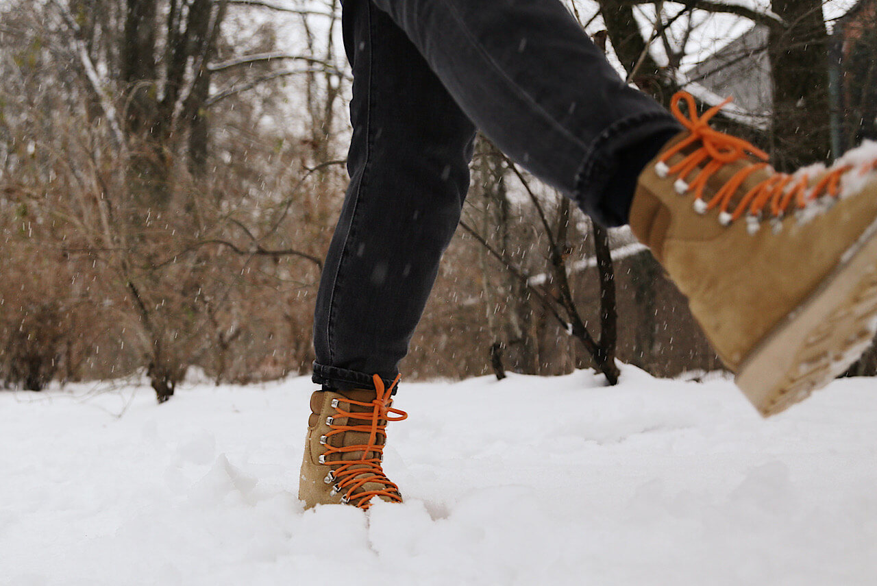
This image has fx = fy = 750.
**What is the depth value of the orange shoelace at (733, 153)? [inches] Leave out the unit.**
26.8

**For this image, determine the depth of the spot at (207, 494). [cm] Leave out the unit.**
100.4

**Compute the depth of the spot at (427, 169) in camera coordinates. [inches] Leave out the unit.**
39.8

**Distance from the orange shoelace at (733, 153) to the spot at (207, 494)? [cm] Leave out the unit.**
77.0

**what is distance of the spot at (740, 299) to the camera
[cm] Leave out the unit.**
64.0

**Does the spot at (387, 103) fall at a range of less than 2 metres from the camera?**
yes

